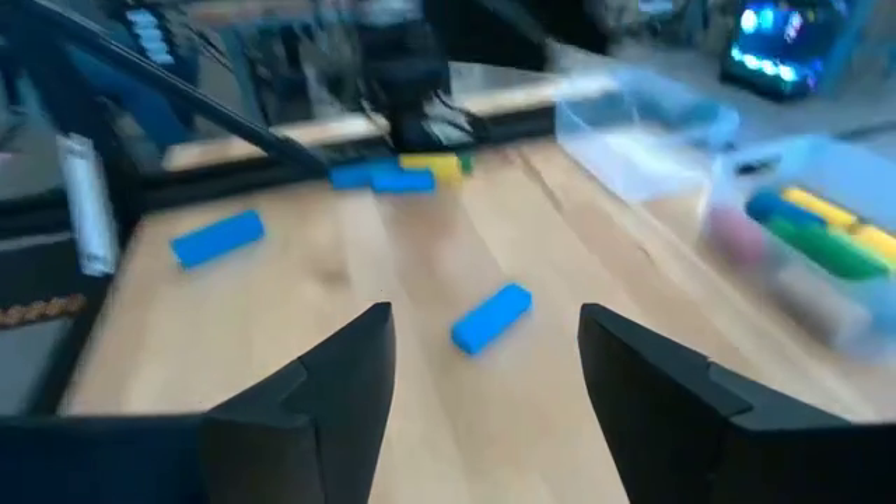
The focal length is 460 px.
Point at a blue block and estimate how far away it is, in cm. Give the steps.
Pixel: (496, 314)
Opposite edges: (480, 304), (503, 331)
Size in the image = sqrt((503 - 480)^2 + (331 - 304)^2) = 35 px
Physical size ≈ 2.9 cm
Distance from the camera = focal length * physical size / size in the image = 460 * 2.9 / 35 = 38.1 cm
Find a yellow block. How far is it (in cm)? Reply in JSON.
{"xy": [837, 217], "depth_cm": 42.5}
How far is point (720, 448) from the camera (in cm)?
6.1
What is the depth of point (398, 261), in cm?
46.5
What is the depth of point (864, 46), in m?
2.850
